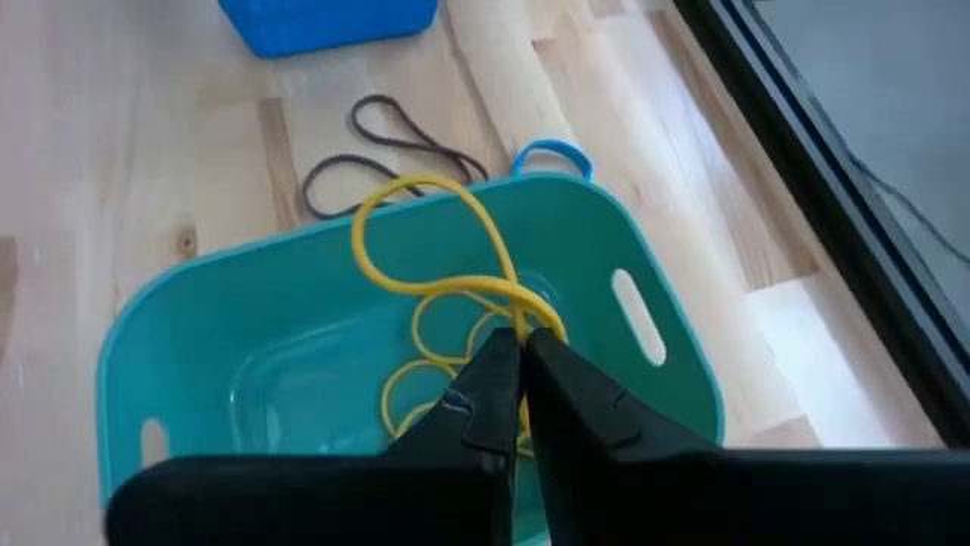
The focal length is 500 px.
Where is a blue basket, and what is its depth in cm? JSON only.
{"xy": [284, 28], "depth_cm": 22.2}
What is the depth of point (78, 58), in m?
0.23
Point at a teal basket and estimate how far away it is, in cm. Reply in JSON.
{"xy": [258, 343], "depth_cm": 17.7}
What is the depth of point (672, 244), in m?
0.22
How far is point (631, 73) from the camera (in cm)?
26.3
